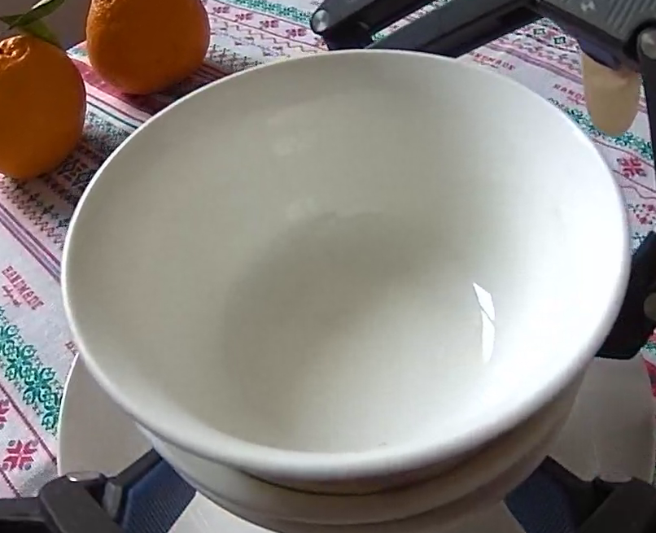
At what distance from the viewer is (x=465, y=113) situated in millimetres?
141

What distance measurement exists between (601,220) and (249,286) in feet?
0.275

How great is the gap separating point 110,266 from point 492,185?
3.51 inches

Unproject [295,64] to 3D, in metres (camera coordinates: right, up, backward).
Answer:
(-0.008, 0.051, -0.148)

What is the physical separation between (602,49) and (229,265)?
10.9 centimetres

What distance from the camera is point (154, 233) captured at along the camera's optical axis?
13.4cm

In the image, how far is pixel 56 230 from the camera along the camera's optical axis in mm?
298

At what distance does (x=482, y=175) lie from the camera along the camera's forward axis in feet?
0.470

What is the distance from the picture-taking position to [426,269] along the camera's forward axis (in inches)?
5.97

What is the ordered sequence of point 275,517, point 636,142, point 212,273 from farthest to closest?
point 636,142 > point 212,273 > point 275,517

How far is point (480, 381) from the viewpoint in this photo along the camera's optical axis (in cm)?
13.0

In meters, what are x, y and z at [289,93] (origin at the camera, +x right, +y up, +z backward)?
(-0.010, 0.044, -0.150)

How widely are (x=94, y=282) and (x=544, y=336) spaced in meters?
0.091

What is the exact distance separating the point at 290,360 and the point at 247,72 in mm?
72

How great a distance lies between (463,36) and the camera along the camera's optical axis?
159 mm

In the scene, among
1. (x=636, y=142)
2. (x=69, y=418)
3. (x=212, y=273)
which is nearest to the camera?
(x=212, y=273)

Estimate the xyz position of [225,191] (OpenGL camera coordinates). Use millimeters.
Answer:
(-26, 19, -149)

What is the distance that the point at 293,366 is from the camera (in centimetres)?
14.1

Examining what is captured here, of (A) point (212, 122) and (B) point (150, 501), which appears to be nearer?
(B) point (150, 501)

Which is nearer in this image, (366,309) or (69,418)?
(366,309)

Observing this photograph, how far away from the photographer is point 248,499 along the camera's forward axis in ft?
0.293

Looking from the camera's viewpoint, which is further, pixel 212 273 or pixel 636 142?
pixel 636 142

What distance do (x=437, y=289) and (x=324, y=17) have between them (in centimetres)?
9.6
